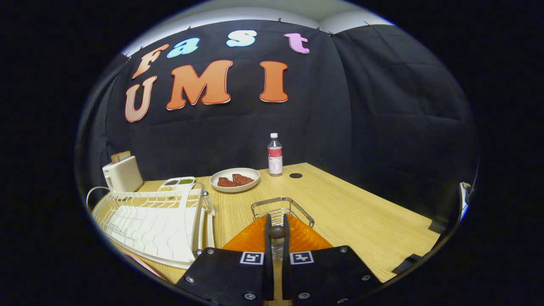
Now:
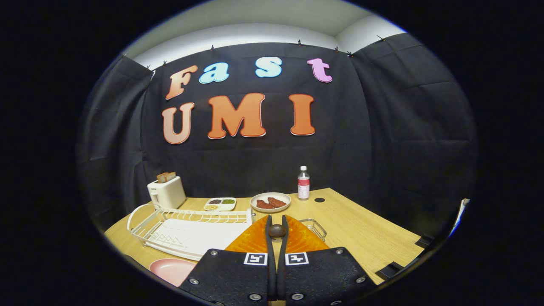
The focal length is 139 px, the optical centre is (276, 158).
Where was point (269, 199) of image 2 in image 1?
[234, 175]
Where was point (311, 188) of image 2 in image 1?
[285, 163]
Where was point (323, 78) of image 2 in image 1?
[300, 50]
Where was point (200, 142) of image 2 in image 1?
[158, 115]
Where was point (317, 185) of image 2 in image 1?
[292, 160]
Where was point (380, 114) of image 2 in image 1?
[362, 86]
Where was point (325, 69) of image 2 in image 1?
[303, 42]
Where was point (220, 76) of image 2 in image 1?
[189, 49]
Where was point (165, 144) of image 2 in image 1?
[126, 124]
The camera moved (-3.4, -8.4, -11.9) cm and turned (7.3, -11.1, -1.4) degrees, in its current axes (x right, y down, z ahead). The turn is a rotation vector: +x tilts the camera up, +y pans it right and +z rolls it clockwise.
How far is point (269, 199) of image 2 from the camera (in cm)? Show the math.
In image 1: (234, 175)
Lens distortion: too large to triangulate
Estimated depth ≈ 67.5 cm
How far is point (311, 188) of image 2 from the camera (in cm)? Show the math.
In image 1: (285, 163)
Lens distortion: too large to triangulate
Estimated depth ≈ 84.9 cm
